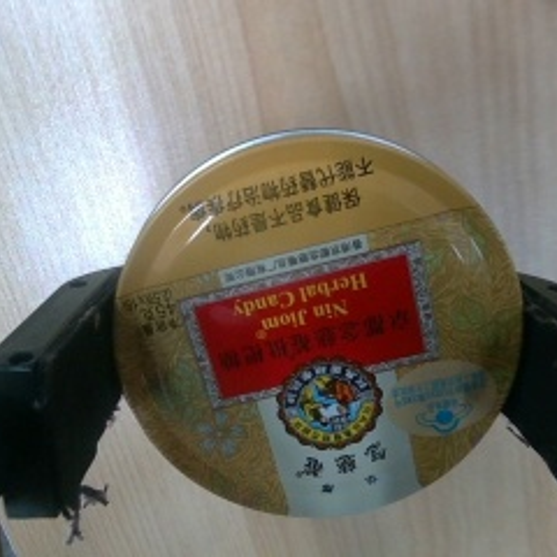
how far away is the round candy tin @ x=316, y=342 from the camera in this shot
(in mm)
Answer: 82 mm
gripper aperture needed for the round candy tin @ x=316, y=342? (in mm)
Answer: 67 mm
